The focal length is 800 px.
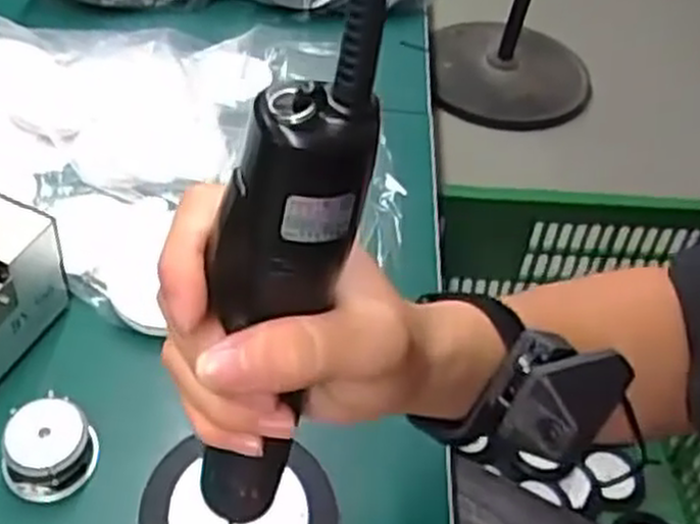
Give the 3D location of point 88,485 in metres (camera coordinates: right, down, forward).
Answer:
(-0.138, 0.117, 0.427)

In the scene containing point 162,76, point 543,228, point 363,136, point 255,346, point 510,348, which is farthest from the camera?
point 543,228

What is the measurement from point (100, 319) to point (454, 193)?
675mm

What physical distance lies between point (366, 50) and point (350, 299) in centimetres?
8.9

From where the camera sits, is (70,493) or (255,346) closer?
(255,346)

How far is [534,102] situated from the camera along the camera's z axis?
6.196 feet

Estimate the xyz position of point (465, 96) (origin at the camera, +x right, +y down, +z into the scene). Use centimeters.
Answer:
(26.6, -38.7, 187.5)

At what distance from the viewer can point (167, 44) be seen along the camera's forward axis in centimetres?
63.0

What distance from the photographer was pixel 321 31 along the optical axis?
2.440 feet

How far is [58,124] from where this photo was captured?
1.896 ft

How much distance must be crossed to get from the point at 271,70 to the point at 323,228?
464mm

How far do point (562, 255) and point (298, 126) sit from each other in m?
0.996

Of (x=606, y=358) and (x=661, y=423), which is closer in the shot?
(x=606, y=358)

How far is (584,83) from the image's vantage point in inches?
76.16

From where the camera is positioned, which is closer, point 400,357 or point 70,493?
point 400,357

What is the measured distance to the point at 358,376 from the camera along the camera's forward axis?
265 mm

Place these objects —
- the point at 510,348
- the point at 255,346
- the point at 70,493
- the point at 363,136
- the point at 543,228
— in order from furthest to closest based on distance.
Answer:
the point at 543,228
the point at 70,493
the point at 510,348
the point at 255,346
the point at 363,136

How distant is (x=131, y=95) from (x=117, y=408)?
26.8cm

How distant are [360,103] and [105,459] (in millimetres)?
293

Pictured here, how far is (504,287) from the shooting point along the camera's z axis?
1.187m

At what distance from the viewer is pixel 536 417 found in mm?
327

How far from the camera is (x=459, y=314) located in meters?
0.355

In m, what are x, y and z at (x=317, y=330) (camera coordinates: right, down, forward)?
(-0.010, 0.021, 0.252)
